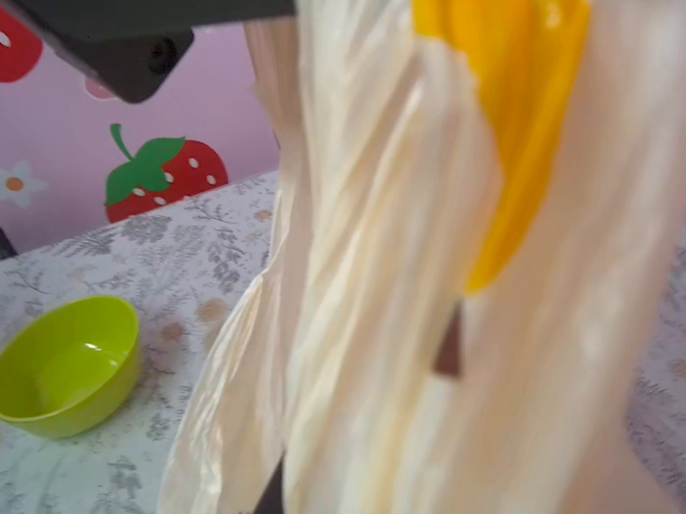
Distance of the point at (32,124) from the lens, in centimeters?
approx. 59 cm
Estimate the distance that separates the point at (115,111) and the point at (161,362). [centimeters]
approx. 33 cm
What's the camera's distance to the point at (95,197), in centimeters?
approx. 67 cm
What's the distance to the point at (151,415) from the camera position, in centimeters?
approx. 42 cm
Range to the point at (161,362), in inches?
approx. 18 in
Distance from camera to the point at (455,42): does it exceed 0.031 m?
yes
